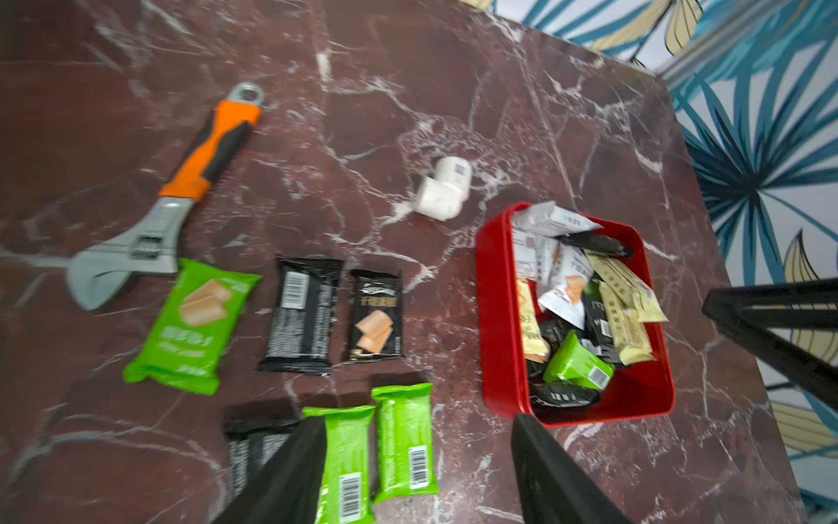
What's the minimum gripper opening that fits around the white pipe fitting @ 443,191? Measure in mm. 49 millimeters
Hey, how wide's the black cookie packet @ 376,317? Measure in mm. Around 41 millimeters, I'd say.
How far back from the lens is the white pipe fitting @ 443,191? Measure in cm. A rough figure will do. The white pipe fitting @ 443,191 sits about 28 centimeters away.
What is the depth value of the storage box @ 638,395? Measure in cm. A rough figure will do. The storage box @ 638,395 sits about 32 centimeters away.
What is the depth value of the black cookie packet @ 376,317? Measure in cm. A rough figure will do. 25 centimeters, roughly.
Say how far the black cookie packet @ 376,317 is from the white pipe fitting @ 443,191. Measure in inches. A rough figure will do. Straight line: 5 inches.
